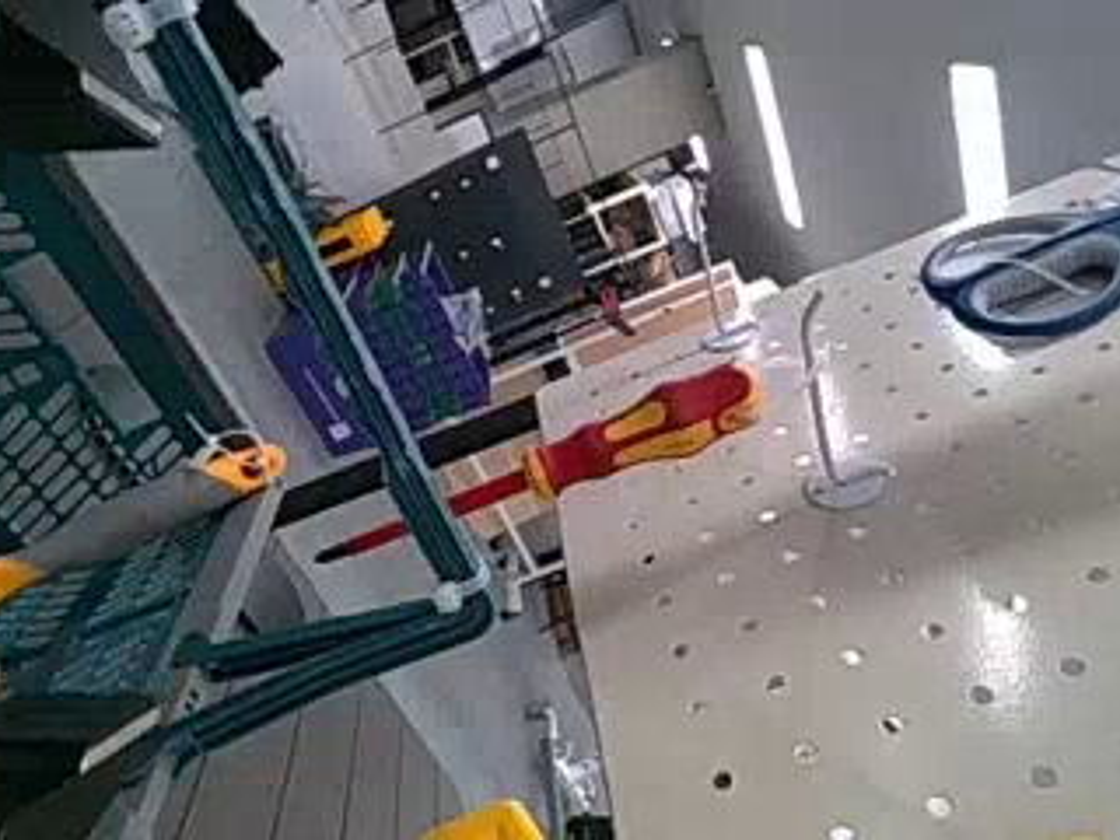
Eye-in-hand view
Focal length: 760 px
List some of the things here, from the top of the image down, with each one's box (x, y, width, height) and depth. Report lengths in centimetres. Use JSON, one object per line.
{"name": "black pegboard panel", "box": [378, 130, 206, 202], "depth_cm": 329.4}
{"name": "yellow plastic object", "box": [318, 206, 74, 60], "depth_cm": 294.9}
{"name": "purple basket", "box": [266, 256, 224, 199], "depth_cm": 254.4}
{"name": "white metal hook", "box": [802, 290, 94, 221], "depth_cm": 33.9}
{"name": "red and yellow screwdriver", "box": [315, 364, 451, 200], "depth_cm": 30.1}
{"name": "yellow plastic object", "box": [203, 444, 84, 53], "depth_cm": 35.7}

